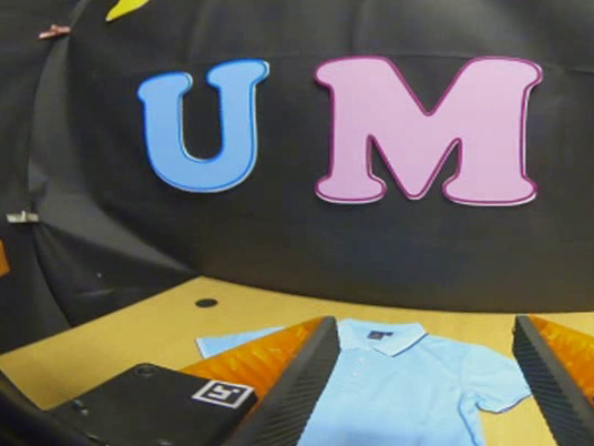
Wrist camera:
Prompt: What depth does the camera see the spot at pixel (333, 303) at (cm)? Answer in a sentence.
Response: The spot at pixel (333, 303) has a depth from the camera of 74.7 cm.

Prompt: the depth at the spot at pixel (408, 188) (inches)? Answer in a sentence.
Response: The distance from the camera to the spot at pixel (408, 188) is 21.2 in.

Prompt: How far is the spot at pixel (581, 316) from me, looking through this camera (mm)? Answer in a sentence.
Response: The estimated depth of the spot at pixel (581, 316) from the camera is 505 mm.

